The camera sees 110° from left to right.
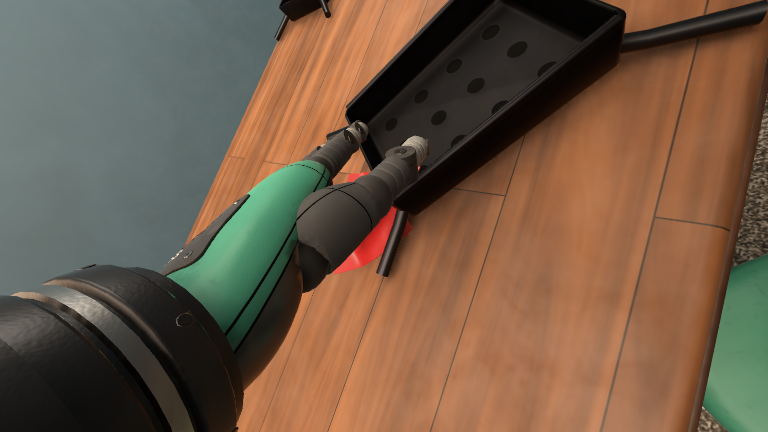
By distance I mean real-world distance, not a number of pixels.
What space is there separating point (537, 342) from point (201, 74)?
1.524 metres

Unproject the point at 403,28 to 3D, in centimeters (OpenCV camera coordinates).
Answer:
(3.4, -32.7, 47.2)

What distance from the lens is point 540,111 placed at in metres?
0.262

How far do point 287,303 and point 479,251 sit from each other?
0.231 m

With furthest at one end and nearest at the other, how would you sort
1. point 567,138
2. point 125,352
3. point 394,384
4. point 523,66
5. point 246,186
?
point 246,186, point 523,66, point 394,384, point 567,138, point 125,352

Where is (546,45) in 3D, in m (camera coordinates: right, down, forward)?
(0.178, -0.187, 0.297)

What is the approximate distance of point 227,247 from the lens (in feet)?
0.262

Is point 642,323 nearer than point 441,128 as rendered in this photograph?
Yes

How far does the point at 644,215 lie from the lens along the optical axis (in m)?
0.210

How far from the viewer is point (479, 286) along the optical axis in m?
0.265

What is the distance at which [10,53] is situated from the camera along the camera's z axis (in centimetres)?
83.2

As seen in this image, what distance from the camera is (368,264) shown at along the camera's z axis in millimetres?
354

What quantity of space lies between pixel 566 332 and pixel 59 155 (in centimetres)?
149.6

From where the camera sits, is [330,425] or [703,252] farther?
[330,425]

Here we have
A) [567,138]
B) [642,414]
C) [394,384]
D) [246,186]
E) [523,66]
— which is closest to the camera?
[642,414]

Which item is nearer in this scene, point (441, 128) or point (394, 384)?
point (394, 384)

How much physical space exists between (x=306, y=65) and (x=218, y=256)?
708 mm

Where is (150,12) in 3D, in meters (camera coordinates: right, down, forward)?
(-0.894, -0.779, 1.037)

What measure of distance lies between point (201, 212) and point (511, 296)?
2.688 ft

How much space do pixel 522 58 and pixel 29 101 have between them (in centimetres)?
143.2

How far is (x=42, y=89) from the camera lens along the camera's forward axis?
889mm

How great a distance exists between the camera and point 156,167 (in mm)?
1139

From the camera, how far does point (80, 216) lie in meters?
1.006
